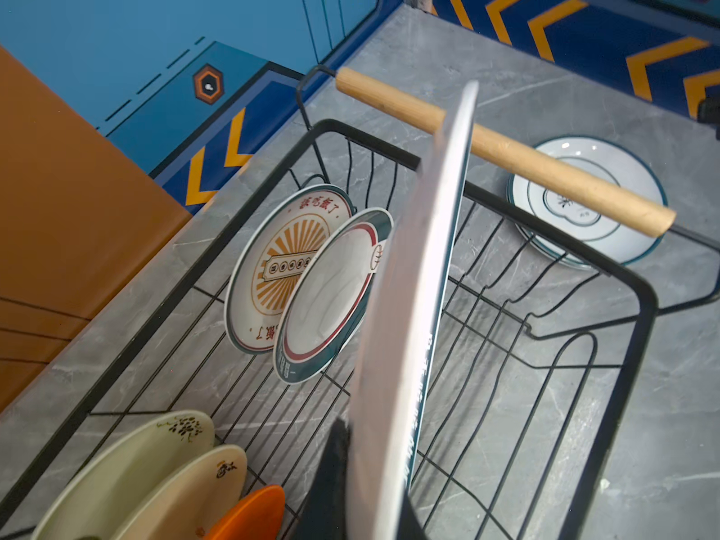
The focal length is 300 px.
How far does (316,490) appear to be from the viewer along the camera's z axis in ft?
0.219

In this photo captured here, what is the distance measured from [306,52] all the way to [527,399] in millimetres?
563

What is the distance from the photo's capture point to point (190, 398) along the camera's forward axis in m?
0.372

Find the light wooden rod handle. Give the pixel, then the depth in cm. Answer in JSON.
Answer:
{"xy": [520, 159], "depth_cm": 20.7}

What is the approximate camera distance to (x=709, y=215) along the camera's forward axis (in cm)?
38.4

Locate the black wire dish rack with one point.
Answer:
(648, 327)

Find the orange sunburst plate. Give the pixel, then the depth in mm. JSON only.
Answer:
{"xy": [268, 271], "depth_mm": 284}

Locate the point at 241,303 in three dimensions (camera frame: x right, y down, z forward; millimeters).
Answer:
(-104, 27, 266)

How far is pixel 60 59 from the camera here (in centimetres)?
27.7

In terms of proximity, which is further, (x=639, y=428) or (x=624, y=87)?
(x=624, y=87)

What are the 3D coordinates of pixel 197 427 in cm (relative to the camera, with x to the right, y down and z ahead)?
(-16.7, 15.1, 31.2)

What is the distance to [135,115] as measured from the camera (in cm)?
35.0

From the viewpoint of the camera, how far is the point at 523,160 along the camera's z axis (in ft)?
0.678

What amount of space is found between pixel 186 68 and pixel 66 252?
259 mm

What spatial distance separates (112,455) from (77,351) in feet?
0.831

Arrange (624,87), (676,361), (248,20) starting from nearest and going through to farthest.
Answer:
(676,361) → (248,20) → (624,87)

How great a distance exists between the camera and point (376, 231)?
310 millimetres

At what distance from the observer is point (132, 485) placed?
261mm

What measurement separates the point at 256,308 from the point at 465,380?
0.772 ft

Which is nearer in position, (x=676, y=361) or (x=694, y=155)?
(x=676, y=361)
